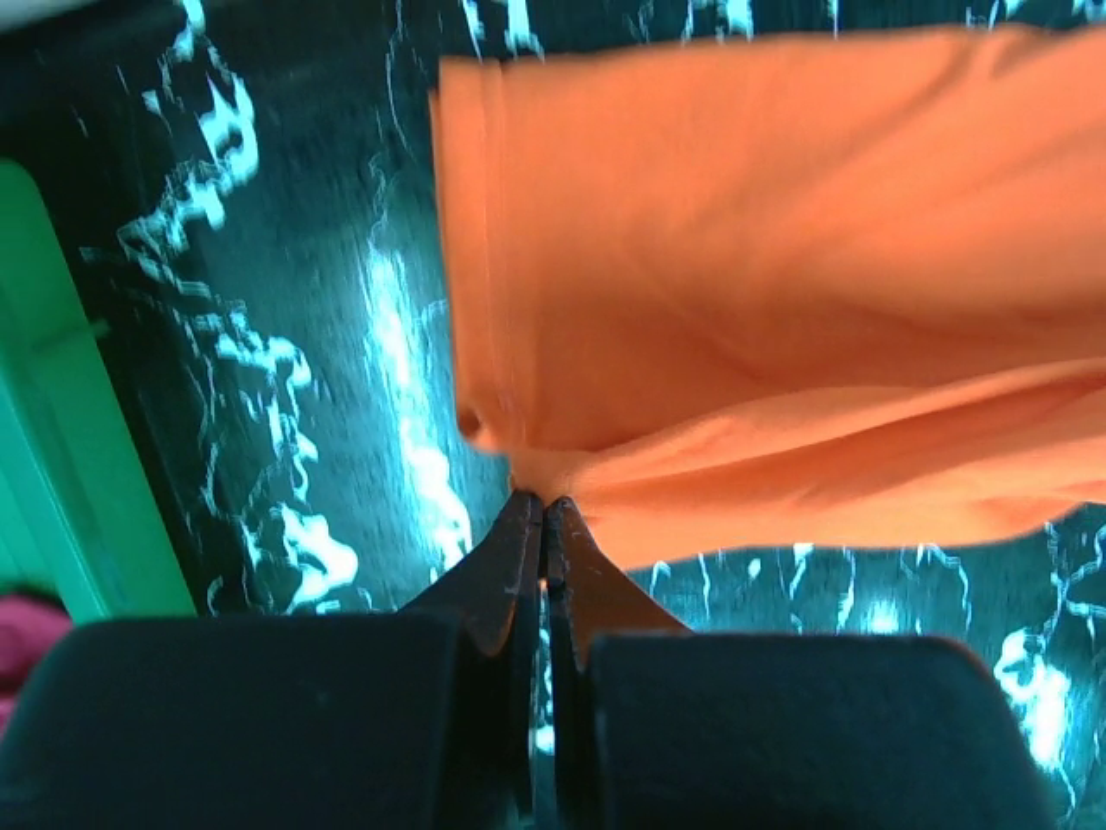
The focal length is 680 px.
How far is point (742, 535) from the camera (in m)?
0.245
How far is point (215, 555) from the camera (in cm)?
25.5
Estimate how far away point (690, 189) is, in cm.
21.0
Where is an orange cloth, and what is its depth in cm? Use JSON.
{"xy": [778, 284], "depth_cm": 22.3}
